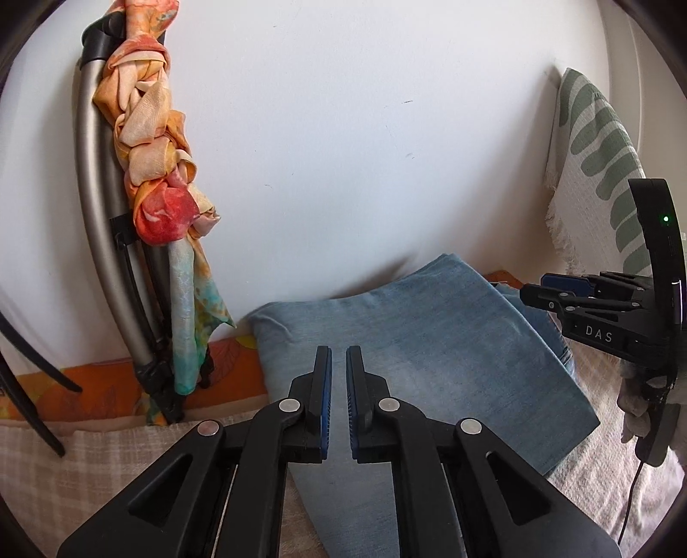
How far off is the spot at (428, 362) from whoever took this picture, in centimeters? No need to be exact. I'd say 21 centimeters.
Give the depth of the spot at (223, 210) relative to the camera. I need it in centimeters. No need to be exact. About 18 centimeters from the camera.
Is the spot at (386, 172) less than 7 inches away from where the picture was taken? No
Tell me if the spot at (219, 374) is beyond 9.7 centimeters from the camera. Yes
